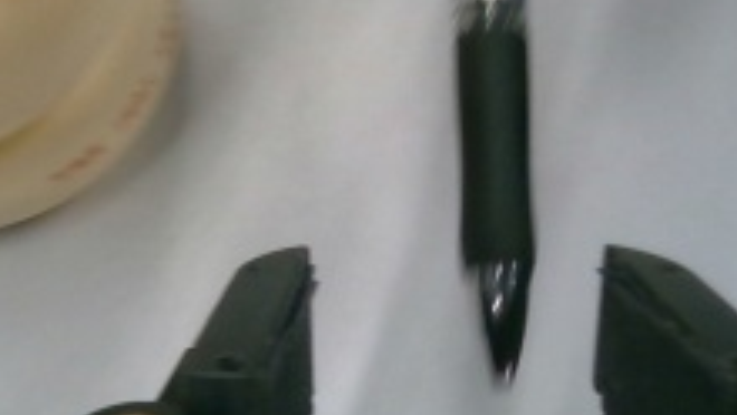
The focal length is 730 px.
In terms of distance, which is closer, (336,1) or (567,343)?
(567,343)

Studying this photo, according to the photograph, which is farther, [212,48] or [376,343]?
[212,48]

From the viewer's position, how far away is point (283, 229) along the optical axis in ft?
0.590

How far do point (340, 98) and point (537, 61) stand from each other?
0.179ft

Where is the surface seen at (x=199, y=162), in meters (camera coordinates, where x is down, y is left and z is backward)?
(-0.011, 0.042, -0.185)

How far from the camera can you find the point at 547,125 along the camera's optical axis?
7.60 inches

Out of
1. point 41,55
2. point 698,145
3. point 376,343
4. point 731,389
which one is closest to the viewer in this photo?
point 731,389

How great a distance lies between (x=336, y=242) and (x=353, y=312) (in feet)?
0.059

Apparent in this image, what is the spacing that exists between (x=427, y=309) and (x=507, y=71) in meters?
0.074

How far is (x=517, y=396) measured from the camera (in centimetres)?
16.7

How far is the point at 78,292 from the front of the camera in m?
0.172

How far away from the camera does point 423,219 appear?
182mm

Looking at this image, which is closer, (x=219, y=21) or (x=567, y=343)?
(x=567, y=343)

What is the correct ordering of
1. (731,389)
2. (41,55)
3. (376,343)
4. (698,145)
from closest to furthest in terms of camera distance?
(731,389)
(41,55)
(376,343)
(698,145)

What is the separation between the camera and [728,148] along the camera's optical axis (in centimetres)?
19.3

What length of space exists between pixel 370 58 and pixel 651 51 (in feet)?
0.255

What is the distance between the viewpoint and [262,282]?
99 millimetres

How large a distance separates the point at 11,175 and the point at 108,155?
2.2 centimetres

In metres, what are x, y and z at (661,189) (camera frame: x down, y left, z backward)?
(-0.005, -0.076, -0.188)

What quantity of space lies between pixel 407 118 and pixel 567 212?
0.048 metres

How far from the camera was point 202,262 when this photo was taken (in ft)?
0.576

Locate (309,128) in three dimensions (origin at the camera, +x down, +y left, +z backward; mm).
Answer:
(-20, 15, -190)

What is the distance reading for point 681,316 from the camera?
82 mm
